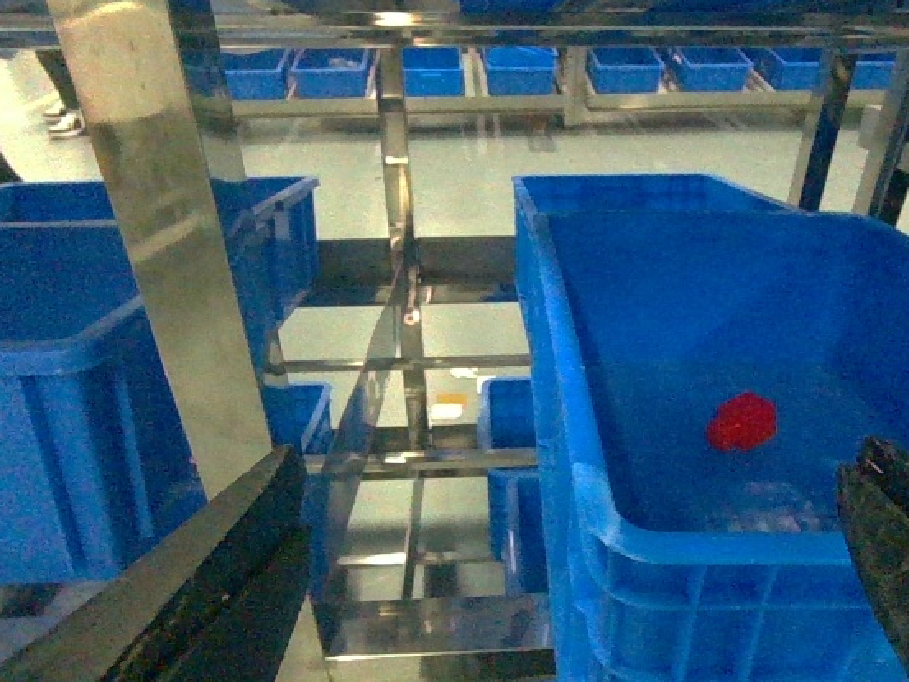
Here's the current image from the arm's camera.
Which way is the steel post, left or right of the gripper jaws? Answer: left
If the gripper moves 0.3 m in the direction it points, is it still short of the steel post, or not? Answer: No
